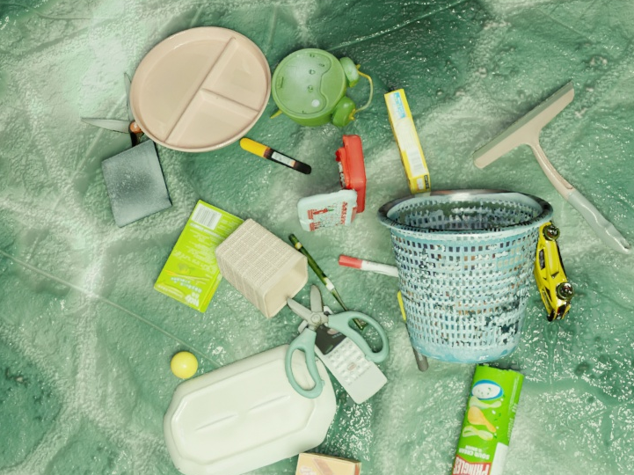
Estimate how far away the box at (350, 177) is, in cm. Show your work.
Edge pixels: (361, 140), (302, 228)
Real size ≈ 14.9 cm
Size in pixels = √((361 - 302)² + (228 - 140)²) = 106 px
Focal length ≈ 810 px
Distance = focal length · real size / size in pixels = 810 · 14.9 / 106 = 113.9 cm
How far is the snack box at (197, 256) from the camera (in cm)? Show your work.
Edge pixels: (223, 210), (178, 301)
Real size ≈ 15.8 cm
Size in pixels = √((223 - 178)² + (301 - 210)²) = 102 px
Distance = focal length · real size / size in pixels = 810 · 15.8 / 102 = 125.5 cm
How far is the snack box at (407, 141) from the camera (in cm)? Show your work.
Edge pixels: (392, 90), (422, 192)
Real size ≈ 15.8 cm
Size in pixels = √((422 - 392)² + (192 - 90)²) = 106 px
Distance = focal length · real size / size in pixels = 810 · 15.8 / 106 = 120.7 cm
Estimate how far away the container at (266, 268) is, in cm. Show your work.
Edge pixels: (229, 235), (295, 296)
Real size ≈ 13.2 cm
Size in pixels = √((295 - 229)² + (296 - 235)²) = 90 px
Distance = focal length · real size / size in pixels = 810 · 13.2 / 90 = 118.8 cm
